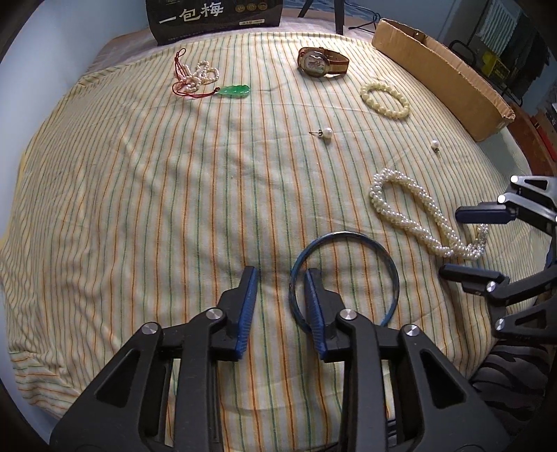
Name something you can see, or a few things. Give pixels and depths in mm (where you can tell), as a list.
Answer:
- cream bead bracelet (385, 99)
- red cord (201, 95)
- blue bangle (345, 275)
- brown-strapped watch (322, 63): 184 mm
- cardboard box (449, 70)
- striped cloth (139, 195): 130 mm

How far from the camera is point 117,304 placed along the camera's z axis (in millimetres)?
102

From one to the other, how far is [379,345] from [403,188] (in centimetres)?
12.6

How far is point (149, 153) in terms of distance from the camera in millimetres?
144

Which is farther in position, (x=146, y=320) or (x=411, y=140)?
(x=411, y=140)

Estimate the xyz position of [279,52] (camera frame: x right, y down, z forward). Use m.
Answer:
(0.001, -0.218, 0.218)

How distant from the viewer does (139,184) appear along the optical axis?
0.133 metres

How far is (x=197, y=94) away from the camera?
173 millimetres

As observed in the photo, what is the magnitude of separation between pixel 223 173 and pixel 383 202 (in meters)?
0.113

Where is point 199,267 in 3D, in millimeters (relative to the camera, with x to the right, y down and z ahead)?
(-46, 28, 118)

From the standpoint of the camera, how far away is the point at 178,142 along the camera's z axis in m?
0.149

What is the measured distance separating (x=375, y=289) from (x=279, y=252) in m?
0.065

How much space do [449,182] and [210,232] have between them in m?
0.212

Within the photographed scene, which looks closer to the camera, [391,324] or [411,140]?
[391,324]

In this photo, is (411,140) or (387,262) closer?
(387,262)

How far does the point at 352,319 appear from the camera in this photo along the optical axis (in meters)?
0.075

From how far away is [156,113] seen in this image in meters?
0.161

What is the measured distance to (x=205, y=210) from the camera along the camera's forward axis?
13.1 cm
